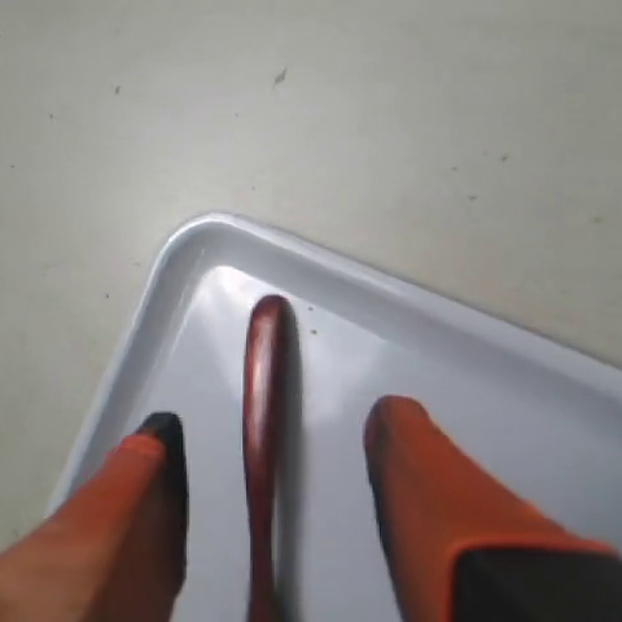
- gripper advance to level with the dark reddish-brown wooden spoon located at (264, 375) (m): 0.083
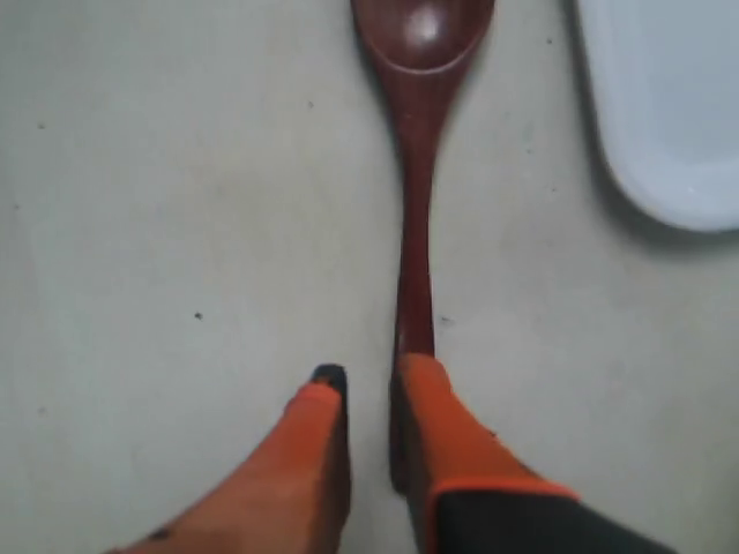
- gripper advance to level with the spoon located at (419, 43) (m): 0.076
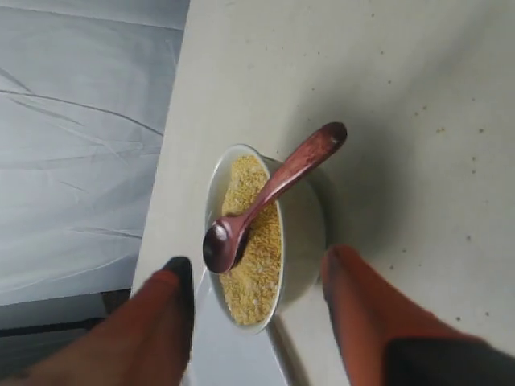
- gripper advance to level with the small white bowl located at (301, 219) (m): 0.109
